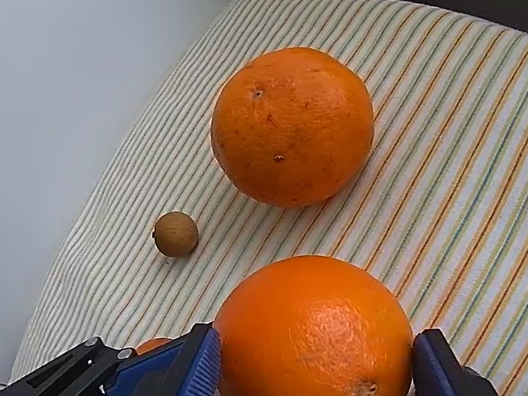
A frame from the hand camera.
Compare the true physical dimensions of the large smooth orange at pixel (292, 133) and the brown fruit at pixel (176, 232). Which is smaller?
The brown fruit
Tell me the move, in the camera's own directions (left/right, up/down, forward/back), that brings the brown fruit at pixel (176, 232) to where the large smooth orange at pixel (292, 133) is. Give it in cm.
Right by 6.5cm / up by 3.9cm / back by 6.1cm
